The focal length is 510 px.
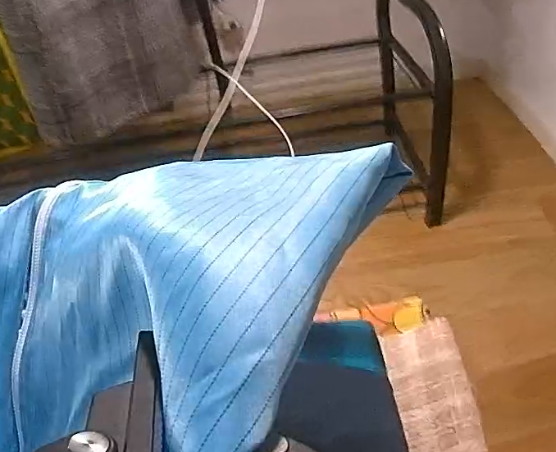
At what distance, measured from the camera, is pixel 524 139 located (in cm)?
112.8

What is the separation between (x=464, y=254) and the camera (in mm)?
887

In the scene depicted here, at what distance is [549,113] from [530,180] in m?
0.213

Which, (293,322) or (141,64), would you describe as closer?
(293,322)

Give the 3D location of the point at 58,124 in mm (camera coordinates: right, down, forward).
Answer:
(-292, -138, 624)

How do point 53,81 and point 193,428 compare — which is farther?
point 53,81

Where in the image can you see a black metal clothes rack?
[407, 27]

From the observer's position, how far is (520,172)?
1.042m

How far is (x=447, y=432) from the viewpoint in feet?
1.055

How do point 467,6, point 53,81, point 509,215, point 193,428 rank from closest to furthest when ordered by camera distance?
point 193,428
point 53,81
point 509,215
point 467,6

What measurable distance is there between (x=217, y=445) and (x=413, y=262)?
837 millimetres

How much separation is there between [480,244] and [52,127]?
2.494ft

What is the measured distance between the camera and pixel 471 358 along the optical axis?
731mm

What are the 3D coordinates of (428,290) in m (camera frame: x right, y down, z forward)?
(0.260, 0.109, 0.833)

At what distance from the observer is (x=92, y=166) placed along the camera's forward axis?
1.123 meters

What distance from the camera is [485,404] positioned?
672 mm

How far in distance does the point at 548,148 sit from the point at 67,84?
105.7 centimetres

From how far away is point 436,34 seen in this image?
72.7 cm
